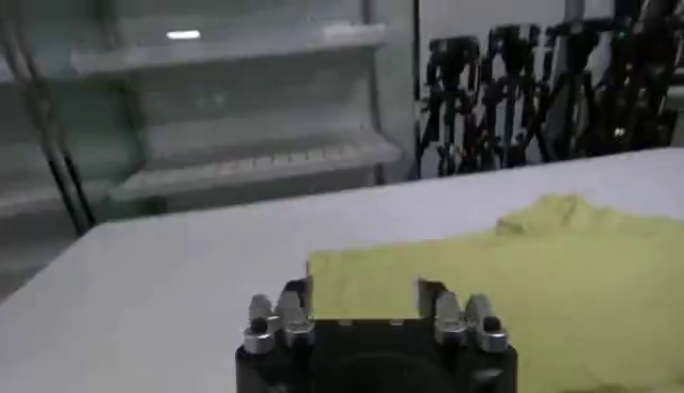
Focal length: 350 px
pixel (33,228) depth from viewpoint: 993 mm
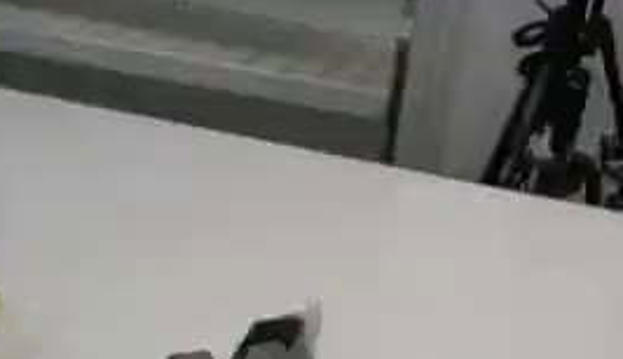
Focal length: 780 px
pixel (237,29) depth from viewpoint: 1407 mm
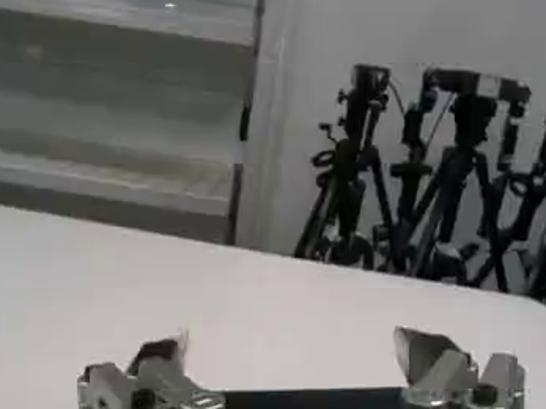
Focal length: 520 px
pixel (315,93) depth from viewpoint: 1575 mm
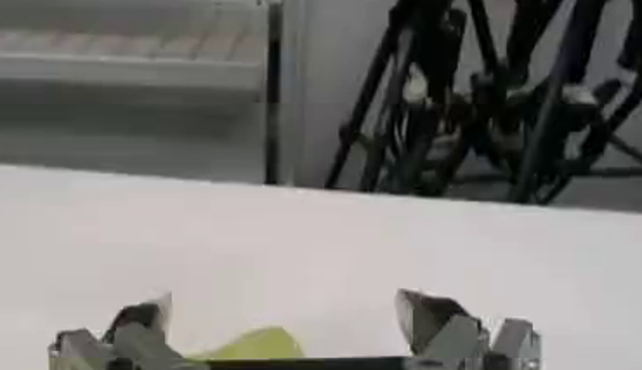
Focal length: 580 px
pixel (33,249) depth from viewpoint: 308 mm
